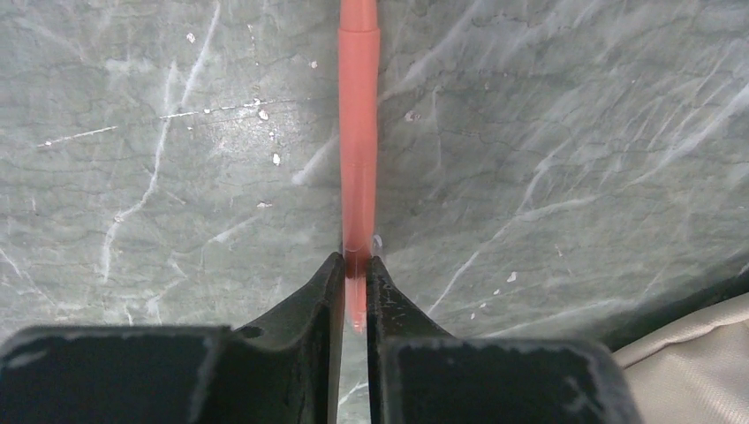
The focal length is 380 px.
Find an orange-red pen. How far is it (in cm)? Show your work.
Location: (359, 132)
Edge pixels: (341, 166), (376, 166)
Apparent size = 376 - 341 = 35 px
Real size ≈ 1.1 cm
Depth = focal length * real size / apparent size = 380 * 1.1 / 35 = 11.9 cm
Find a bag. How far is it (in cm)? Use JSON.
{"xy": [698, 354], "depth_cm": 15.8}
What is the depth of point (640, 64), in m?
0.11
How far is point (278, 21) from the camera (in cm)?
10.0
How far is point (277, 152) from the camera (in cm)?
12.6
